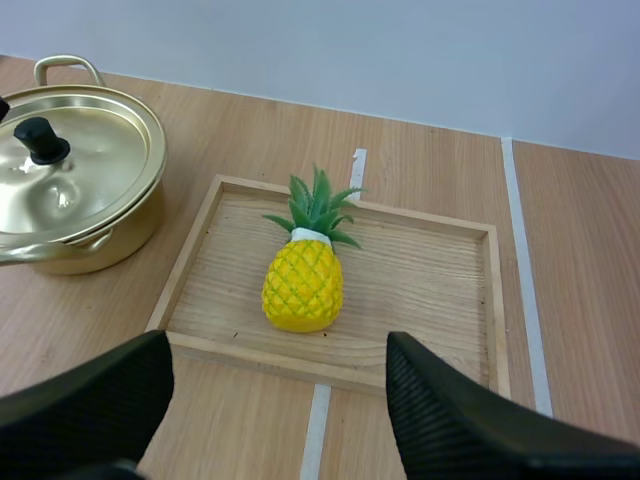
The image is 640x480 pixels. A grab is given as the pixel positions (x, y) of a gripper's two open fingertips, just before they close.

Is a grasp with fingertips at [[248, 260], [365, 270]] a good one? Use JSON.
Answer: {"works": true}

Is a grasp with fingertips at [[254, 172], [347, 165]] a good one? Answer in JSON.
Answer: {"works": false, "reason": "misses"}

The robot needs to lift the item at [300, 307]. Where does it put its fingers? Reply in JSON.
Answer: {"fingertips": [[254, 231], [352, 276]]}

